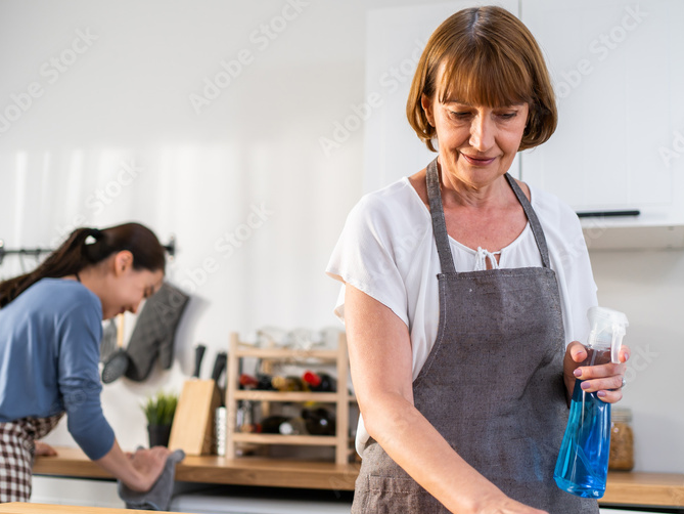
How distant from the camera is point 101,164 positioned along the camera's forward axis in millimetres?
3267

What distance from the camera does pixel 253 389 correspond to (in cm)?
265

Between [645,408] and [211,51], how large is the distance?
200 cm

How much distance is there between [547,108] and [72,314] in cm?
122

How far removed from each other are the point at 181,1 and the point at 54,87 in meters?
0.64

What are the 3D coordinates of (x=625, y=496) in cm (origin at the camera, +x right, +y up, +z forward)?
(71, -60, 214)

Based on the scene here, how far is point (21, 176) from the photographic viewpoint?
11.0 ft

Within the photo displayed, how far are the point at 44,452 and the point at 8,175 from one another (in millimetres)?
1323

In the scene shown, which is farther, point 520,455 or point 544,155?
point 544,155

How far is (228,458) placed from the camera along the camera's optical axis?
261cm

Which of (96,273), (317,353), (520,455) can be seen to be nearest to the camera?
(520,455)

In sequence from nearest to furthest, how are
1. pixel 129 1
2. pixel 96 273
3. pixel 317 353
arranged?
pixel 96 273, pixel 317 353, pixel 129 1

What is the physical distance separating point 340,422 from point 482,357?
1440 millimetres

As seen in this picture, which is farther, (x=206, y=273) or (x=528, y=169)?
(x=206, y=273)

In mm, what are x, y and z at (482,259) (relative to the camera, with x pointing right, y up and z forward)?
(202, -4, 1217)

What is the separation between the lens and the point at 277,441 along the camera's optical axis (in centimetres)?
258

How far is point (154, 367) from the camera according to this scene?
3.05 m

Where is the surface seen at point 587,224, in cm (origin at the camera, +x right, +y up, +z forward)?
(70, 9, 242)

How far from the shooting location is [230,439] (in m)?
2.61

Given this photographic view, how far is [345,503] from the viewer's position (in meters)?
2.36

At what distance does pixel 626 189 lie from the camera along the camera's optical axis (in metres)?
2.40

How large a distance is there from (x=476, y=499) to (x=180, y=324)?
2301 mm

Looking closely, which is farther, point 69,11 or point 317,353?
point 69,11
